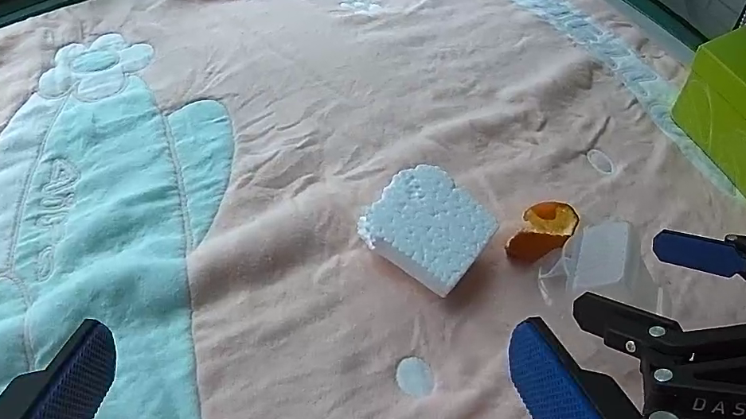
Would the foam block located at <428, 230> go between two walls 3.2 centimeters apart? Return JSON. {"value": false}
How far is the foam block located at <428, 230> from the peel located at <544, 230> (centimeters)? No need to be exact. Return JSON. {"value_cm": 6}
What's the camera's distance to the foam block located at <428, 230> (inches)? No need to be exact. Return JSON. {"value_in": 10}
